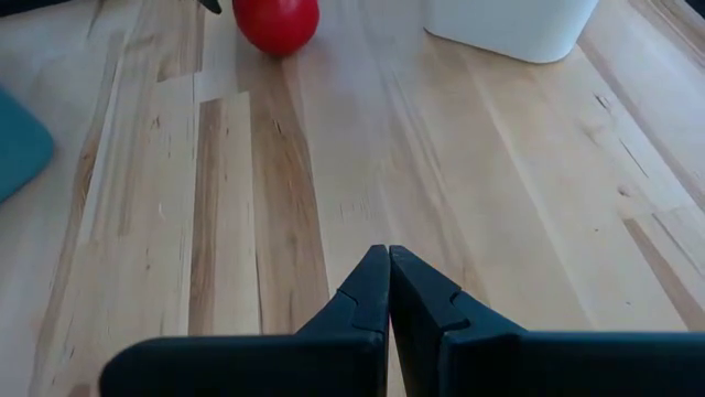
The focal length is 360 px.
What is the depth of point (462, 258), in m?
0.211
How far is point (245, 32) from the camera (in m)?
0.282
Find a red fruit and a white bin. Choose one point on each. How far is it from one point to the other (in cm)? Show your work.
Red fruit: at (278, 22), depth ~ 27.0 cm
White bin: at (527, 29), depth ~ 26.2 cm
Difference in the image plane ~ 18.6 cm
Depth difference = 27.0 - 26.2 = 0.8 cm
Distance = sqrt(difference in the image plane**2 + depth difference**2) = sqrt(18.6**2 + 0.8**2) = 18.6 cm
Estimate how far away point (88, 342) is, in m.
0.216
